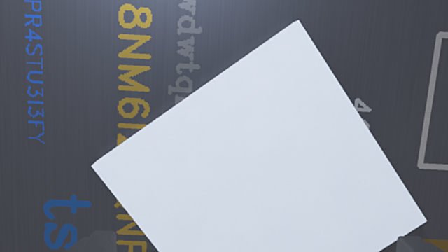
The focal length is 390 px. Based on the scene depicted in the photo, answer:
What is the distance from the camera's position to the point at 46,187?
0.541ft

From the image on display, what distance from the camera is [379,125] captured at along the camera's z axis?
163 millimetres

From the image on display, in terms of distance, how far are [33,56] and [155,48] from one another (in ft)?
0.158

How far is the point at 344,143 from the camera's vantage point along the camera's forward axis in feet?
0.510

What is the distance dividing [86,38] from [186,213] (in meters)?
0.080

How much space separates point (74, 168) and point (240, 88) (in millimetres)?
77

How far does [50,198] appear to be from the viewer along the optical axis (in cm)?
16.6

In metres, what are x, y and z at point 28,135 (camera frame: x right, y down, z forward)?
(-0.080, 0.004, 0.161)

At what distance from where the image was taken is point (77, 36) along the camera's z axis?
6.08 inches

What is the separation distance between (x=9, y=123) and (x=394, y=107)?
15.7cm

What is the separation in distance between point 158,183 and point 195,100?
36mm

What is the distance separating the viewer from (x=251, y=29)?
0.155m

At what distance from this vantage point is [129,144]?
0.154 m

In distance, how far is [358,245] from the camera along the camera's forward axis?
163mm

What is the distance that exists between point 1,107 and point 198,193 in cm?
8.6

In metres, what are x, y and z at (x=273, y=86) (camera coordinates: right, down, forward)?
(0.019, -0.015, 0.151)

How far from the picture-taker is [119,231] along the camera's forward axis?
0.555 feet

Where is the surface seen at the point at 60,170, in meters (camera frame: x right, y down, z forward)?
(-0.068, 0.018, 0.164)
